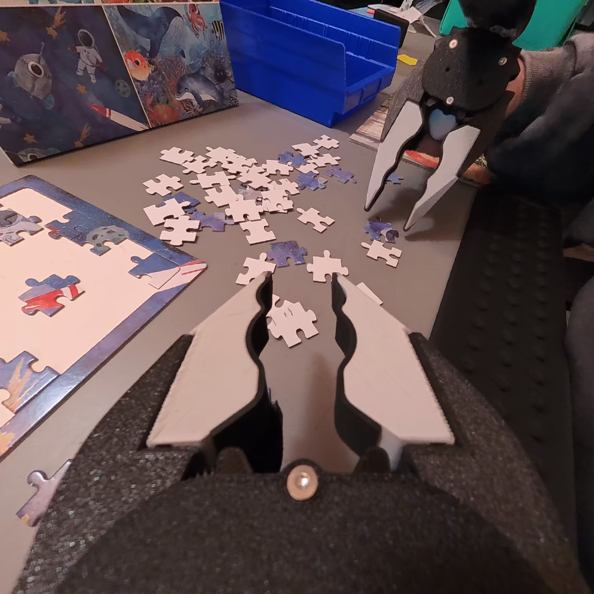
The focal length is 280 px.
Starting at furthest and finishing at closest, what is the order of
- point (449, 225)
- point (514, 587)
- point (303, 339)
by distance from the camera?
point (449, 225), point (303, 339), point (514, 587)

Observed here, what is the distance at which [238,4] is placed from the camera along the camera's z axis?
504 mm

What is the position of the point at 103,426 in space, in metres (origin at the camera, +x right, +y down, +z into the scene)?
(-0.045, 0.030, 0.066)

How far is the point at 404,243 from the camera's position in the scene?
29.5 cm

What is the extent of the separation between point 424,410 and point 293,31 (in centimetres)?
49.0

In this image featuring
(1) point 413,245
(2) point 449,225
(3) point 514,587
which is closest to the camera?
(3) point 514,587

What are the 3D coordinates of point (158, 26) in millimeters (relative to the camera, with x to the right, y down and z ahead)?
(-160, -315, 336)

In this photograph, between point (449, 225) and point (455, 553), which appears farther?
point (449, 225)

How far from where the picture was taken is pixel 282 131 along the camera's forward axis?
1.362 feet

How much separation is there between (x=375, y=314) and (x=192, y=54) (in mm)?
453

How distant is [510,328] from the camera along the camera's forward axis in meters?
0.21

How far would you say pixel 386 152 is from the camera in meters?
0.28

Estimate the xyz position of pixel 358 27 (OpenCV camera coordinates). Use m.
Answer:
(0.111, -0.474, 0.494)

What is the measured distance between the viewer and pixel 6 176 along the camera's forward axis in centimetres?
28.6

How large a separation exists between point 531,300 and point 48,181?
471 mm

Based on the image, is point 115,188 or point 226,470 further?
point 115,188

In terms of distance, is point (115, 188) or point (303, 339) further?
point (115, 188)

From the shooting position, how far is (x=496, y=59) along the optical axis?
229mm

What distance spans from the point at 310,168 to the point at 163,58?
8.67 inches

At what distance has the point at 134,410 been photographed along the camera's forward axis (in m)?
0.07

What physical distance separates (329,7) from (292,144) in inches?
12.70

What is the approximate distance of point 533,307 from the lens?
231 millimetres

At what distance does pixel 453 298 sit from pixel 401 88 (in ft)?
0.67
